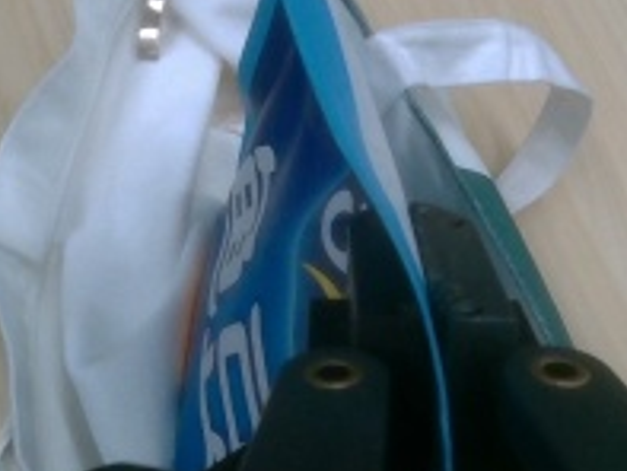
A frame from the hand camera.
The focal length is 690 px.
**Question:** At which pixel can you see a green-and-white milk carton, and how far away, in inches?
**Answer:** I can't spot any green-and-white milk carton.

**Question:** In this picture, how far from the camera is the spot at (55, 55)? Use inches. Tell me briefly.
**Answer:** Maybe 13.2 inches.

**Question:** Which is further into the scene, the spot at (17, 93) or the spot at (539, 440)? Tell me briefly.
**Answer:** The spot at (17, 93) lies farther out.

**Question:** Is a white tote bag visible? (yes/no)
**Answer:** yes

